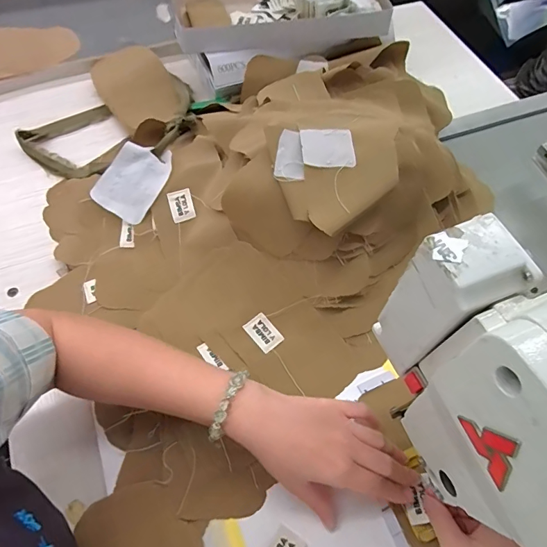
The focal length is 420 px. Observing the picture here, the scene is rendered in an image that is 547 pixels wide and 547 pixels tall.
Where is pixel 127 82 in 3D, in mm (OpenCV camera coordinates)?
(-226, -295, 649)

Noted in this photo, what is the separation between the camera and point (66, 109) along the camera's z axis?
2.096ft

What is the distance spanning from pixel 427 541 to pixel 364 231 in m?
0.284

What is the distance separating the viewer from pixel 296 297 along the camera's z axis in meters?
0.450

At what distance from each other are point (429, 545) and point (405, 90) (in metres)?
0.542

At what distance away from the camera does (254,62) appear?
1.989 ft

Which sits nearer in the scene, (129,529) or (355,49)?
(129,529)

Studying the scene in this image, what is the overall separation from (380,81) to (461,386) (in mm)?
493

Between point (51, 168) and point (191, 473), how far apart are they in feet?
1.469

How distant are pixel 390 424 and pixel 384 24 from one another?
1.890ft

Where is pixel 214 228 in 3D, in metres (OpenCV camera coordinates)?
(-0.067, -0.052, 0.478)

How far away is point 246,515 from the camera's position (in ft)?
1.215

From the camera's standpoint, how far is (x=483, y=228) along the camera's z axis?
22.6cm

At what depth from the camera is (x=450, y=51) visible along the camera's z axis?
2.564ft

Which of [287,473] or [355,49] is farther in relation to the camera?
[355,49]

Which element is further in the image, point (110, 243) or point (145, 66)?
point (145, 66)

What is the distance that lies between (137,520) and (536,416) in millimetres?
337

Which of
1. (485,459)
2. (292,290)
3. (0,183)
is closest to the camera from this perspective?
(485,459)

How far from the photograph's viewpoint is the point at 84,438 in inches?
16.20

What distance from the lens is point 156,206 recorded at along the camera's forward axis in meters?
0.504

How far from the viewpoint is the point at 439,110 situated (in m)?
0.598

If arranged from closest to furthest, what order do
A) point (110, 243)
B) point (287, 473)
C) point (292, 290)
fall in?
1. point (287, 473)
2. point (292, 290)
3. point (110, 243)

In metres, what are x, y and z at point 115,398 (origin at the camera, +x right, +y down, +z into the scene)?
(-0.136, 0.107, 0.360)
